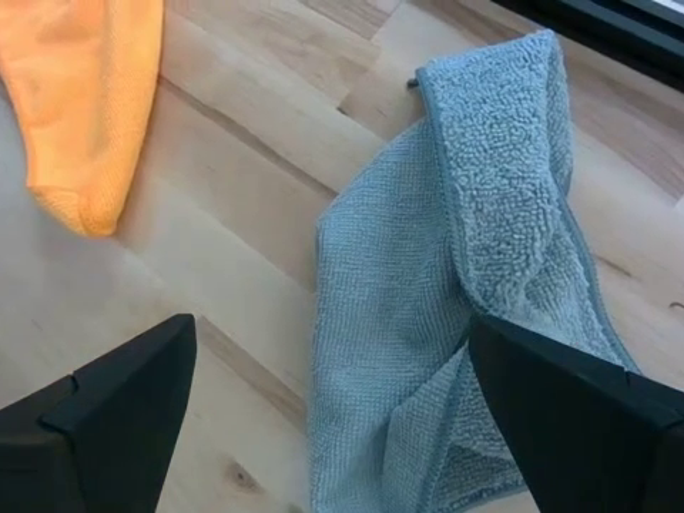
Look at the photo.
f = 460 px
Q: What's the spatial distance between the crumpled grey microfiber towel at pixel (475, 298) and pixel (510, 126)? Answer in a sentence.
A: They're about 6.8 centimetres apart.
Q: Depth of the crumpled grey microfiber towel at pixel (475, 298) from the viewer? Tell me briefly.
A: Maybe 17.9 centimetres.
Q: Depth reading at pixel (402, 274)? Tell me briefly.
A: Maybe 20.3 centimetres.
